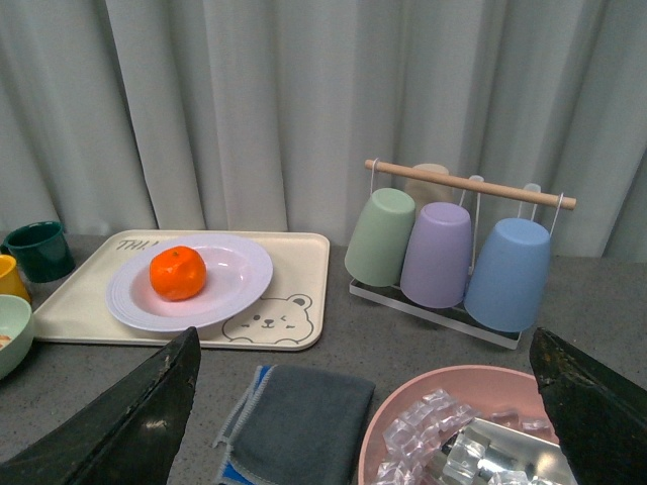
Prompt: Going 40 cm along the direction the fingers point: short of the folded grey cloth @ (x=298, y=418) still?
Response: no

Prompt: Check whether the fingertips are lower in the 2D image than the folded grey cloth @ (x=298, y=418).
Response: No.

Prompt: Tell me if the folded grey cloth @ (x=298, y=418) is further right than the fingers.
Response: no

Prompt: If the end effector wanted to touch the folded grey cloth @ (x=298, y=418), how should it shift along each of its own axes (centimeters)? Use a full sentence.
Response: The fingertips will meet the folded grey cloth @ (x=298, y=418) after a gripper-frame move of 3 cm left, 26 cm down and 17 cm forward.

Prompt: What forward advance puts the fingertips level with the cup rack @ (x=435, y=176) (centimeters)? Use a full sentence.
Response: The along-axis distance from the fingertips to the cup rack @ (x=435, y=176) works out to 41 cm.

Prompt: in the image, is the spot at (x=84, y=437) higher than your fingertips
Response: No.

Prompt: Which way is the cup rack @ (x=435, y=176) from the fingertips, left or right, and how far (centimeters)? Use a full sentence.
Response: The lateral move that lines the hand up with the cup rack @ (x=435, y=176) is 13 cm right.

